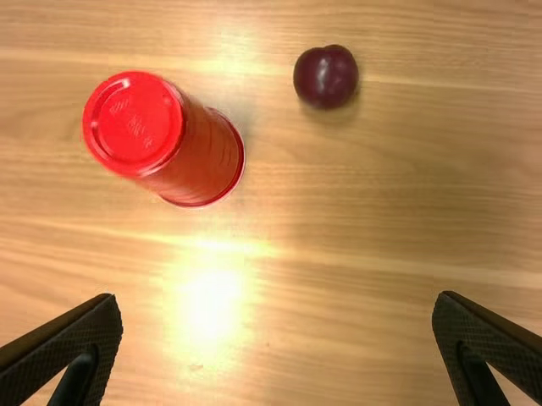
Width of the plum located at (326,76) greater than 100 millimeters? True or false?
False

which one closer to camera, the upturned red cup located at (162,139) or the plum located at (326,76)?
upturned red cup

